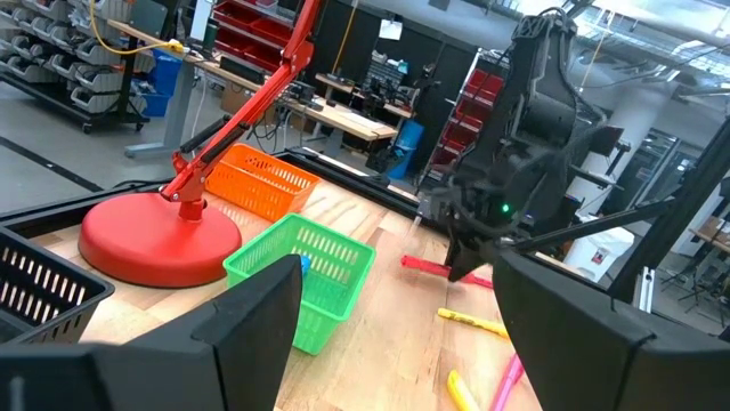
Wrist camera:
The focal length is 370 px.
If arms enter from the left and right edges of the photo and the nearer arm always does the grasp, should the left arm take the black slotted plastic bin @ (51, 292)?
yes
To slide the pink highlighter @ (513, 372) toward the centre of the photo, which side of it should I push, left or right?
right
